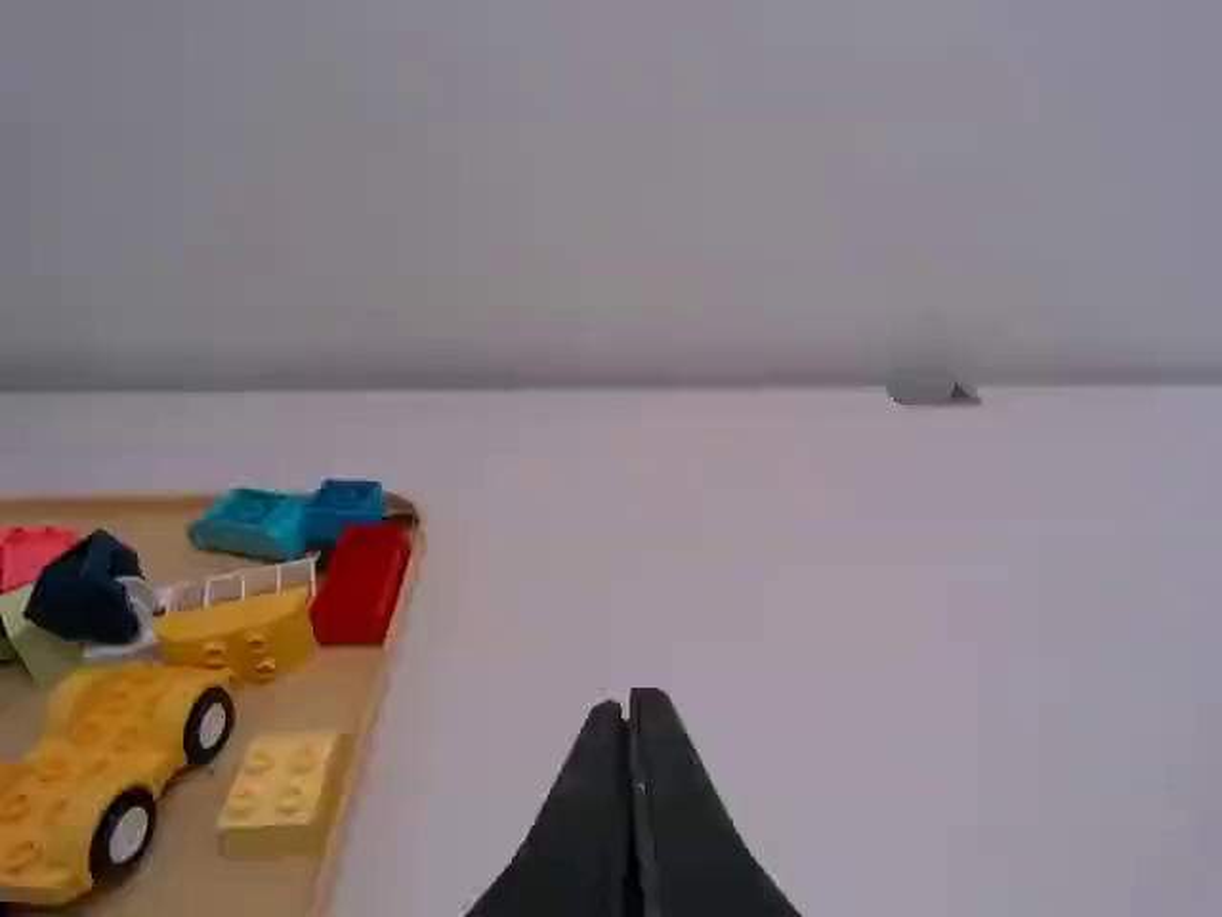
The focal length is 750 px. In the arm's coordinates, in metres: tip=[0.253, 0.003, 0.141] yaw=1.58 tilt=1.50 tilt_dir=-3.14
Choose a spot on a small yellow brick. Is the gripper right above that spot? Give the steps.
Small yellow brick: at (285, 789)
Spot straight below the gripper: below the picture
Offset right in the picture ≈ -0.122 m
Offset up in the picture ≈ 0.105 m
Picture right, in the arm's axes = (cos(yaw), sin(yaw)) = (cos(1.58), sin(1.58)) = (-0.009, 1.000)
Picture up, in the arm's axes = (-sin(yaw), cos(yaw)) = (-1.000, -0.009)
Move = offset right × picture right + offset up × picture up = -0.122 × (-0.009, 1.000) + 0.105 × (-1.000, -0.009) = (-0.104, -0.123) m
Goal = tip + move = (0.253, 0.003) + (-0.104, -0.123) = (0.149, -0.120) m
Length of the move = √((-0.104)² + (-0.123)²) = 0.161 m
Lined up (within 0.02 m)? 0.161 ≥ 0.02, so no
